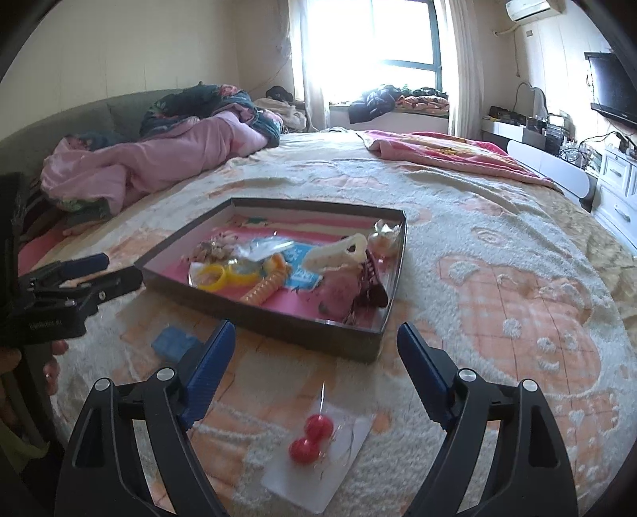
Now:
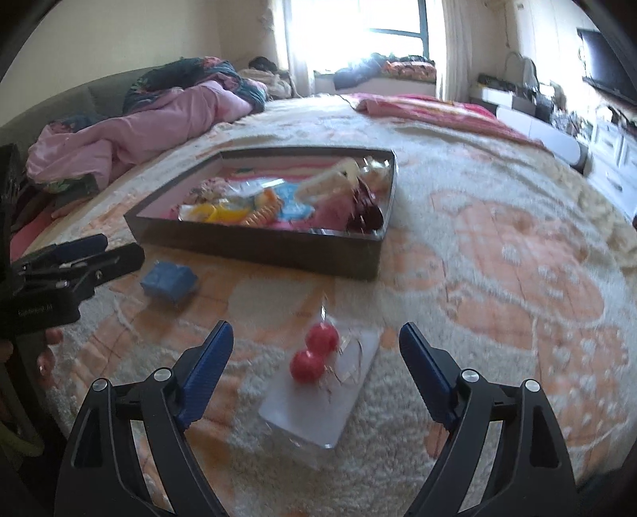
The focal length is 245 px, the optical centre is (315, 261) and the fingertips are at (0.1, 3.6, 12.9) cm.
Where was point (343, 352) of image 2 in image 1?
[336, 439]
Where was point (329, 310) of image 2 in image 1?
[328, 397]
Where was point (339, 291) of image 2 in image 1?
[339, 374]
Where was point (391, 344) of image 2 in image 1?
[382, 429]
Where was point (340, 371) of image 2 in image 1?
[333, 454]
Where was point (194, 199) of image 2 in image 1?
[204, 255]
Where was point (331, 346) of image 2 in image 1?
[326, 436]
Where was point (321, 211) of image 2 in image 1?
[328, 288]
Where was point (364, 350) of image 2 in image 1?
[356, 436]
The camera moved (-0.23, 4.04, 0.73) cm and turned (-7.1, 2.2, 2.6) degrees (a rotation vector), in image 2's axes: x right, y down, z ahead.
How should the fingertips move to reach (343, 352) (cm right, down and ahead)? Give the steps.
In image 1: (336, 439)
Lens distortion: too large to triangulate
Estimated depth ~ 12.2 cm
Right of the camera ~ 1.4 cm
Down from the camera ~ 4.8 cm
From the fingertips = (right, down, depth) - fingertips = (1.4, 4.8, 12.2) - (0.1, 3.6, 12.9) = (1.3, 1.2, -0.7) cm
Would the fingertips close on that exact spot? yes
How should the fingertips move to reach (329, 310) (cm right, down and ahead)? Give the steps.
In image 1: (328, 397)
Lens distortion: too large to triangulate
Estimated depth ~ 15.6 cm
Right of the camera = (x - centre x) * depth / focal length = (329 - 315) * 15.6 / 245 = 0.9 cm
Down from the camera = (y - centre y) * depth / focal length = (310 - 261) * 15.6 / 245 = 3.1 cm
From the fingertips = (right, down, depth) - fingertips = (0.9, 3.1, 15.6) - (0.1, 3.6, 12.9) = (0.8, -0.5, 2.7) cm
Would the fingertips close on that exact spot? no
